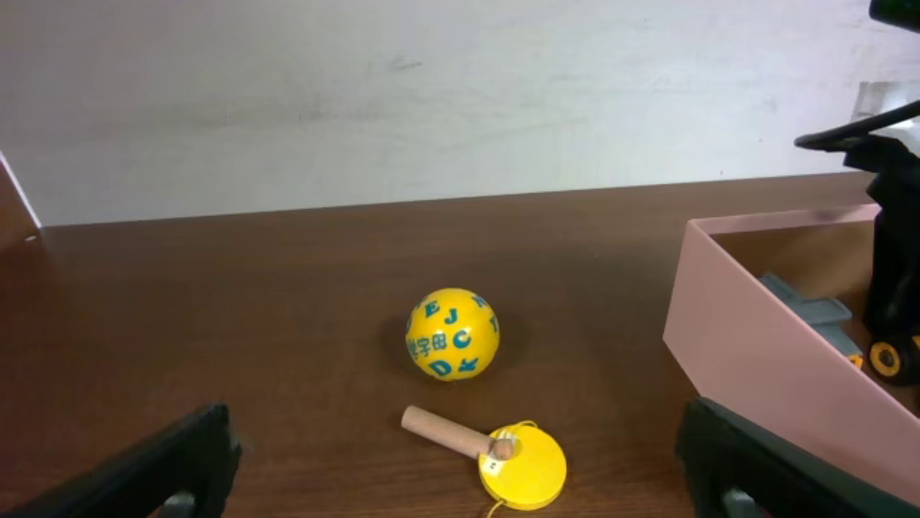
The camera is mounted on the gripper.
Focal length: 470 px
Confirm or deny: the yellow lettered ball at (x=452, y=328) is wider than 17 centimetres.
=> no
Taking depth into account, what's the distance between the wooden handle at (x=470, y=443) and the disc at (x=522, y=479)? [centimetres] Number only.
=> 4
Can you tell me which is farther away, the yellow lettered ball at (x=452, y=328) or the disc at (x=522, y=479)?
=> yellow lettered ball
